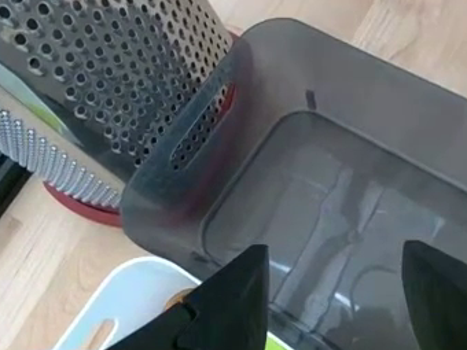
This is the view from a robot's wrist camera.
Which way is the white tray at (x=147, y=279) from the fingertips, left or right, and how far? left by 7.9 cm
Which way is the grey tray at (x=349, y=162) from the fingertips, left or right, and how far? right by 2.6 cm
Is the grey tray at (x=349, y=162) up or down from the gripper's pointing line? down
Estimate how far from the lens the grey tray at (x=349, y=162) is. about 28.0 cm
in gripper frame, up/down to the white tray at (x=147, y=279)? down by 6.2 cm
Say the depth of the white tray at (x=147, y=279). about 21.2 cm
